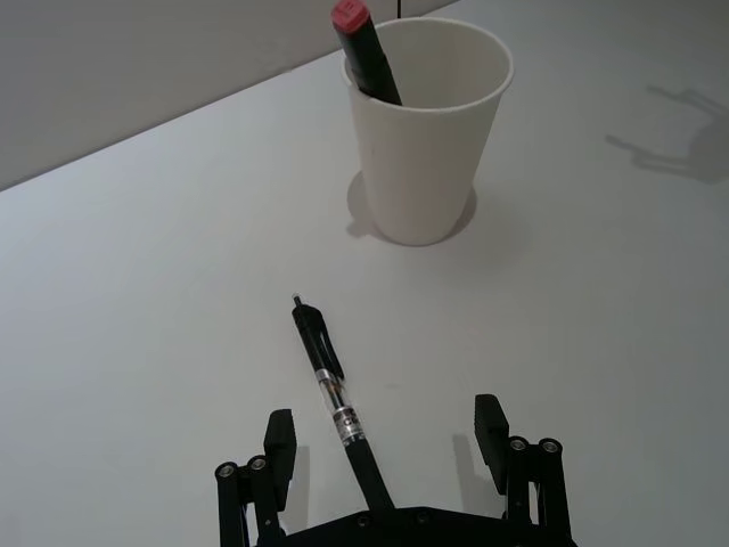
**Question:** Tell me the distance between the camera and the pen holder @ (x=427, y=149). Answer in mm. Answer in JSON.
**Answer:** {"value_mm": 228}

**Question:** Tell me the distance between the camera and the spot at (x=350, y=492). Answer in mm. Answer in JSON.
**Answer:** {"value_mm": 225}

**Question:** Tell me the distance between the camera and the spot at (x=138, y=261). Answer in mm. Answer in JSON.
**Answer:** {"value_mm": 298}

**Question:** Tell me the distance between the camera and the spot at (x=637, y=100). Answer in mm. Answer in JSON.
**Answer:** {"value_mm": 414}

